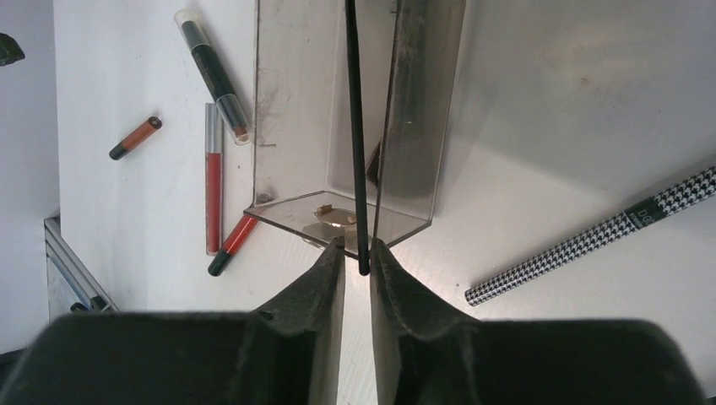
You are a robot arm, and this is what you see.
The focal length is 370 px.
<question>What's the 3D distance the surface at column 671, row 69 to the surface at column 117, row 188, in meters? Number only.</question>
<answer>0.51</answer>
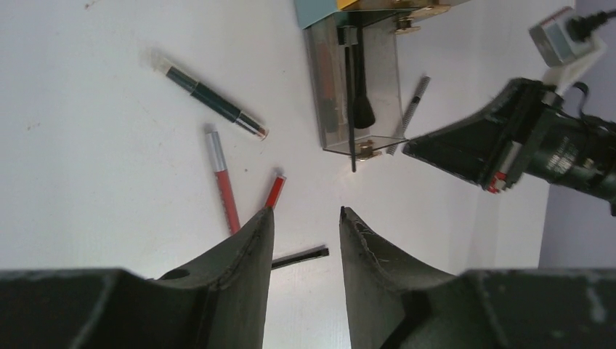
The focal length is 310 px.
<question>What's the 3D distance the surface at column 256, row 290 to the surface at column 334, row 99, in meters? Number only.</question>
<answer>0.30</answer>
